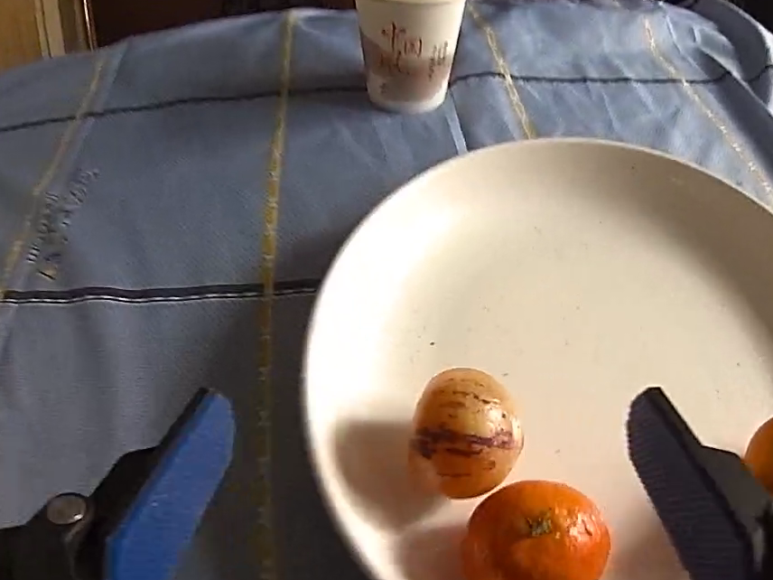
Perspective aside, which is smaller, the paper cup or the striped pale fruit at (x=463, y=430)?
striped pale fruit

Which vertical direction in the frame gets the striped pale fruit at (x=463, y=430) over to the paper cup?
up

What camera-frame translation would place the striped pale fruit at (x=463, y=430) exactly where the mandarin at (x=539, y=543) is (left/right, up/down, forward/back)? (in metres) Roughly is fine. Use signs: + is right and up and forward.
[+0.02, -0.03, -0.02]

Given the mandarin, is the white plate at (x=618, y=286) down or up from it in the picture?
up

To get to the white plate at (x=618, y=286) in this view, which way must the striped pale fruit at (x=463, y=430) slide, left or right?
right

